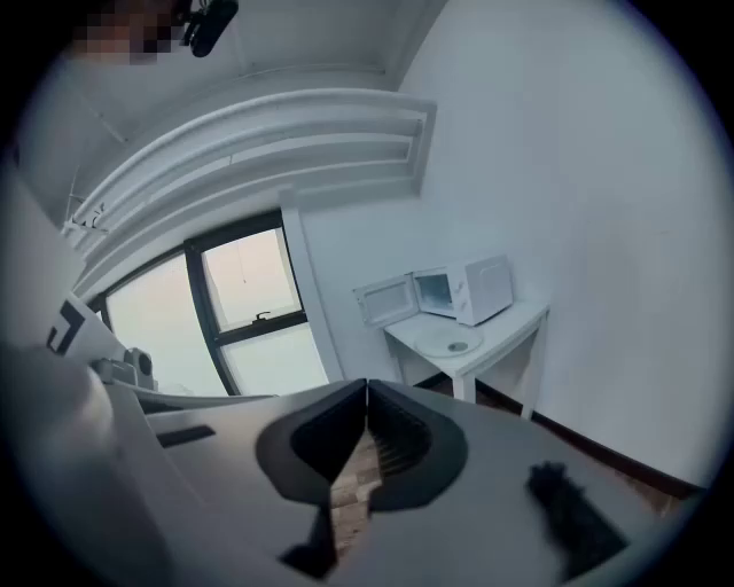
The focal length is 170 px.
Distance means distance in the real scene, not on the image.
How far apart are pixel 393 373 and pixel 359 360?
0.306 metres

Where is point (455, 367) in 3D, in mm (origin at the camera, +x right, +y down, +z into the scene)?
(256, 219, 452)

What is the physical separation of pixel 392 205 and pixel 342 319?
92.7 centimetres

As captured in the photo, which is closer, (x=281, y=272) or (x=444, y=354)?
(x=444, y=354)

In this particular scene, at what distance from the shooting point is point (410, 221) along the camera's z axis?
1.275 meters

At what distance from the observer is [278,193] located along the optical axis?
1009 mm

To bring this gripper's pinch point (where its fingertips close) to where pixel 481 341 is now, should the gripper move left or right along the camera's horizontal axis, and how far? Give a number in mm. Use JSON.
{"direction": "right", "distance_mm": 394}

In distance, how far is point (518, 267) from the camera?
681mm

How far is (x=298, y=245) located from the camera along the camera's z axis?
3.446ft

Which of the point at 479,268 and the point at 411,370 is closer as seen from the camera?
the point at 479,268

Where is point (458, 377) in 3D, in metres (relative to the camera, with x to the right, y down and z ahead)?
(0.265, 0.251, 0.448)

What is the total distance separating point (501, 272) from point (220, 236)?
6.299ft

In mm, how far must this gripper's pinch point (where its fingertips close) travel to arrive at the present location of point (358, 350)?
1150

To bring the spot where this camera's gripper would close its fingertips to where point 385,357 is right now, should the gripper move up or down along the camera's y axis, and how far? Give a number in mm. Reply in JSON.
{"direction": "down", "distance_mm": 431}

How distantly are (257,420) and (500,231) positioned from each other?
3.434ft

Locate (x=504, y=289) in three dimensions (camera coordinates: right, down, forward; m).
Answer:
(0.614, -0.015, 0.667)

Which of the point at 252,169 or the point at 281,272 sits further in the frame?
the point at 281,272

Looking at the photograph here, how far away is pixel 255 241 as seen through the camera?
1.248 metres

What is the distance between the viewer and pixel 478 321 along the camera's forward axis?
61.8 cm

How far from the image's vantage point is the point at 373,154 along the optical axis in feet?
3.820

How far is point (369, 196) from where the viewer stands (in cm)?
119.3

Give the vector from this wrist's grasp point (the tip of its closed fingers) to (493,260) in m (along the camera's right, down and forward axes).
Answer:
(0.544, -0.190, 0.535)

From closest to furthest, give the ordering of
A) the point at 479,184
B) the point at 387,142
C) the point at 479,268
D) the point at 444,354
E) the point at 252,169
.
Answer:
the point at 444,354, the point at 479,268, the point at 479,184, the point at 252,169, the point at 387,142

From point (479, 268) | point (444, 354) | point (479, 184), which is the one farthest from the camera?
point (479, 184)

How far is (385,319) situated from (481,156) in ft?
3.368

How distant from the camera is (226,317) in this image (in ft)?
4.032

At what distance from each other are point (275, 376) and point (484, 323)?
5.193 ft
